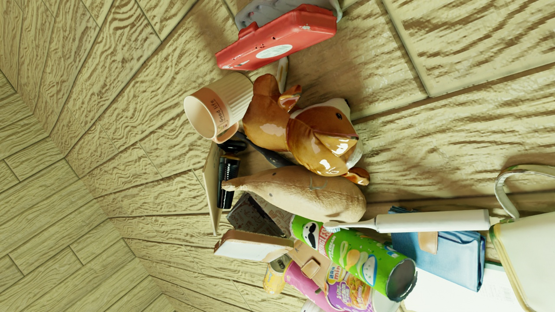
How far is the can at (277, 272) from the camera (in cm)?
100.6
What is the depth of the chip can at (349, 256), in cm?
66.9
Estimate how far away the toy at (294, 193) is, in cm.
62.3
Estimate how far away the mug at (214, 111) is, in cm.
71.1
